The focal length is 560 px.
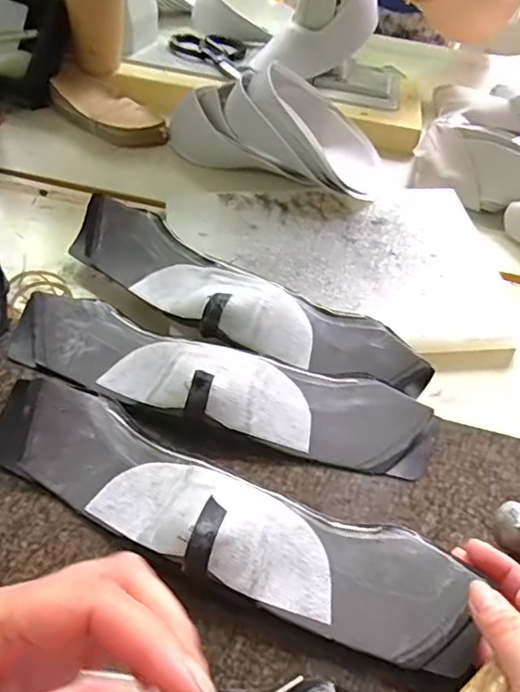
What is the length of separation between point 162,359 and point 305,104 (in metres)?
0.349

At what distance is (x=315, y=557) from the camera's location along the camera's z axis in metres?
0.333

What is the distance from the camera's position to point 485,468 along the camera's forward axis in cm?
39.2

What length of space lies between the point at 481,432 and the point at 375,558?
134 mm

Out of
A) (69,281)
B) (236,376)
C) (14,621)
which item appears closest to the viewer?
(14,621)

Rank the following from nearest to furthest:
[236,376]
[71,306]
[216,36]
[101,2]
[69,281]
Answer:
[236,376], [71,306], [69,281], [101,2], [216,36]

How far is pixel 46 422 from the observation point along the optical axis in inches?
14.34

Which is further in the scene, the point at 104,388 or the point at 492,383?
the point at 492,383

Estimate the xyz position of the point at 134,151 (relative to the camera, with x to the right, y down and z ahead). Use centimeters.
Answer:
(-13.8, -21.4, 61.0)

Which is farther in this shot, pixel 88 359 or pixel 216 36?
pixel 216 36

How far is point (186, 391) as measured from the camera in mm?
381

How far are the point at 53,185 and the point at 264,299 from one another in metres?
0.283

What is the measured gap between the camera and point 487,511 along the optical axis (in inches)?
14.61

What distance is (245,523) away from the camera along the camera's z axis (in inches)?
12.94

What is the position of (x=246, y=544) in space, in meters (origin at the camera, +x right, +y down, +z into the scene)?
(-0.008, 0.116, 0.323)

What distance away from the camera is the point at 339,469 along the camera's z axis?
15.05 inches

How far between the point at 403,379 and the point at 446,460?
0.067 metres

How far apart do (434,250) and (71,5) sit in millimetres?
473

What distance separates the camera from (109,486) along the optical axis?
1.173 ft

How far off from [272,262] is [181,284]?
85 millimetres

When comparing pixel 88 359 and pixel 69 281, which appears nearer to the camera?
pixel 88 359

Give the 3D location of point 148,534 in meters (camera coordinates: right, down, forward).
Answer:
(-0.067, 0.114, 0.335)

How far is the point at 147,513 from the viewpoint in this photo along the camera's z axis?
0.345 meters
